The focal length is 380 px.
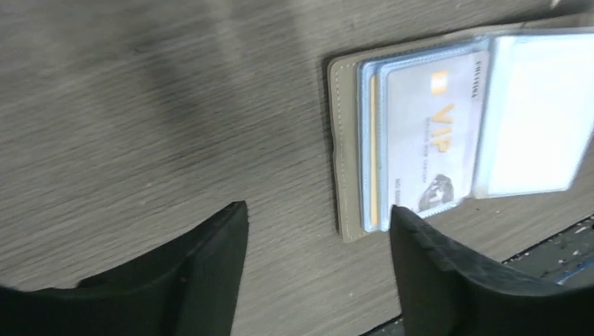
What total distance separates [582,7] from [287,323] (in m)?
0.25

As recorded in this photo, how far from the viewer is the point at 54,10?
0.417ft

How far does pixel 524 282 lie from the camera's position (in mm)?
70

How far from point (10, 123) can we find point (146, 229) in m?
0.07

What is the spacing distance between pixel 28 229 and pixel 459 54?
7.71 inches

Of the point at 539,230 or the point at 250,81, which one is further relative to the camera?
the point at 539,230

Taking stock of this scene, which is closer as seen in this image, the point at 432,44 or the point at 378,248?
the point at 432,44

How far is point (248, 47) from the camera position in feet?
0.50

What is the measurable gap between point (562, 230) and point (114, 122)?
32.7 centimetres

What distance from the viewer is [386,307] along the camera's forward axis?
26.7 cm

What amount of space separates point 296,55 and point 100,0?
0.07 m

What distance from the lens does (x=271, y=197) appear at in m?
0.19

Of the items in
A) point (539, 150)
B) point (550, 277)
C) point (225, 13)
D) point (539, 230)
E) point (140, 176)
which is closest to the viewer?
point (225, 13)

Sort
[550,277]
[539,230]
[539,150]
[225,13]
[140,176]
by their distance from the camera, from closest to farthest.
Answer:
[225,13], [140,176], [539,150], [539,230], [550,277]

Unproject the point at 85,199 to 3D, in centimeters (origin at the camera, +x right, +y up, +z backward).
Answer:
(-8.5, -1.3, -16.2)

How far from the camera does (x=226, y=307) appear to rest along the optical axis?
118 millimetres

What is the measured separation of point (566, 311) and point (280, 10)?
0.446 ft

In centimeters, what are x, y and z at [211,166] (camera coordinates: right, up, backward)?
(-3.7, 0.1, -17.1)

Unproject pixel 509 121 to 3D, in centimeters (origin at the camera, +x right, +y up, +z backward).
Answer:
(11.4, 2.5, -19.6)

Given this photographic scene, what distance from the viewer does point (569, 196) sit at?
27.5cm

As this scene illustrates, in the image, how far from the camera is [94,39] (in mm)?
134

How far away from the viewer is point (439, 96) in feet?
0.58

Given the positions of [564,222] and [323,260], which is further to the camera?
[564,222]
